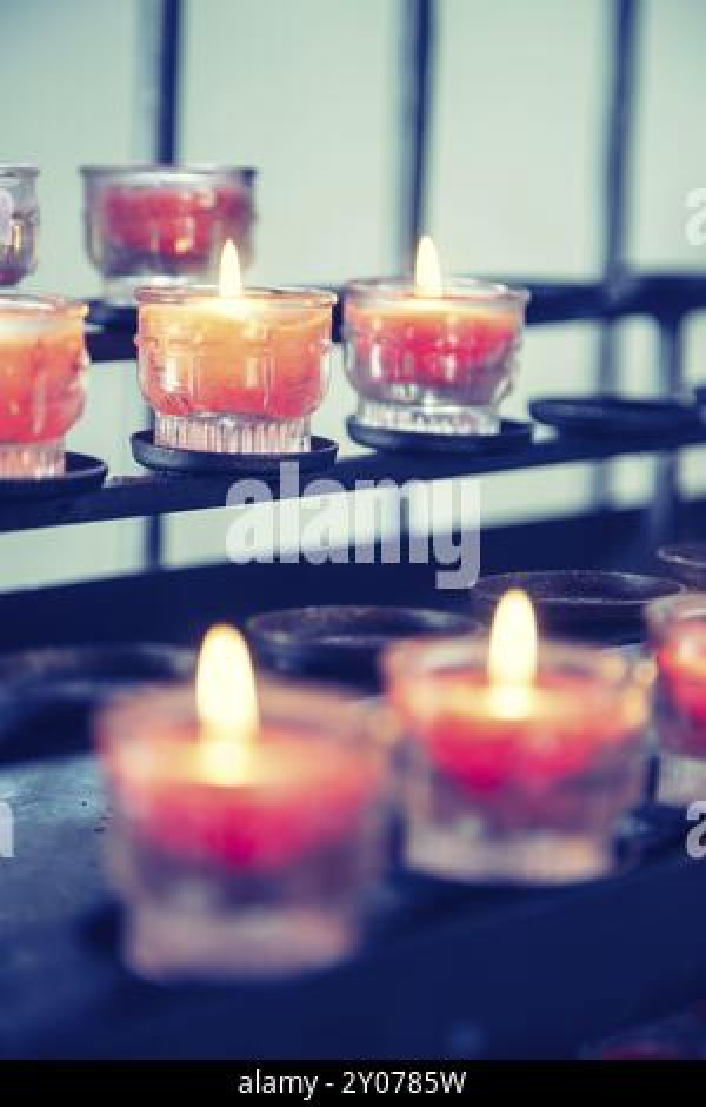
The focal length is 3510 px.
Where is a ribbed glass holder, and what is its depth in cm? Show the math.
Pixel: (234, 434)
Edges: (156, 429), (309, 436)
Size in pixels = sqrt((309 - 156)^2 + (436 - 429)^2) = 153 px
Actual size ≈ 4.4 cm
Distance = focal length * actual size / size in pixels = 3510 * 4.4 / 153 = 100.9 cm
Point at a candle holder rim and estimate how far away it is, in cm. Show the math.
Pixel: (478, 651)
Edges: (382, 653), (653, 665)
Size in pixels = sqrt((653 - 382)^2 + (665 - 653)^2) = 271 px
Actual size ≈ 6.6 cm
Distance = focal length * actual size / size in pixels = 3510 * 6.6 / 271 = 85.5 cm
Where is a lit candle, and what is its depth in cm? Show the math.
Pixel: (243, 818)
Edges: (220, 627), (262, 971)
Size in pixels = sqrt((262 - 220)^2 + (971 - 627)^2) = 347 px
Actual size ≈ 7.8 cm
Distance = focal length * actual size / size in pixels = 3510 * 7.8 / 347 = 78.9 cm
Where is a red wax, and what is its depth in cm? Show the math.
Pixel: (245, 809)
Edges: (116, 792), (373, 799)
Size in pixels = sqrt((373 - 116)^2 + (799 - 792)^2) = 257 px
Actual size ≈ 5.7 cm
Distance = focal length * actual size / size in pixels = 3510 * 5.7 / 257 = 77.8 cm
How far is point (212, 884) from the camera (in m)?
0.789
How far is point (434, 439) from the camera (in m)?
1.055
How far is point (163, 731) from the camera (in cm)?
79.6
